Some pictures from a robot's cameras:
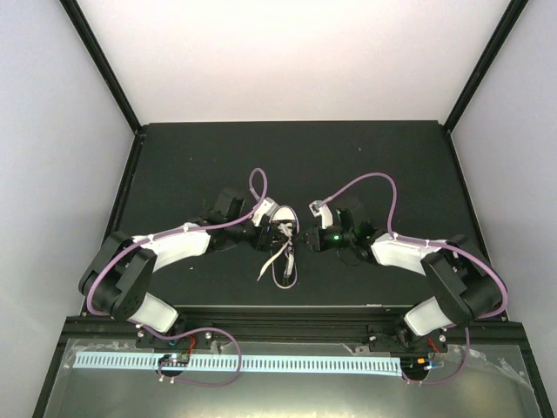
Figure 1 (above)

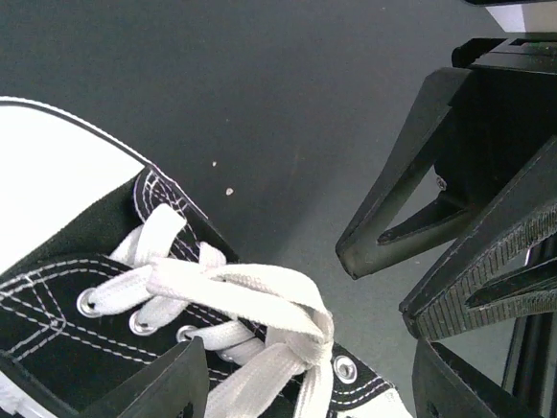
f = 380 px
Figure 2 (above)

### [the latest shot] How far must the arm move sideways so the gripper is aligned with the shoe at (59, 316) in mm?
77 millimeters to the left

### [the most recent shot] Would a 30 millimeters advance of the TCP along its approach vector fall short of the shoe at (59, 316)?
nope

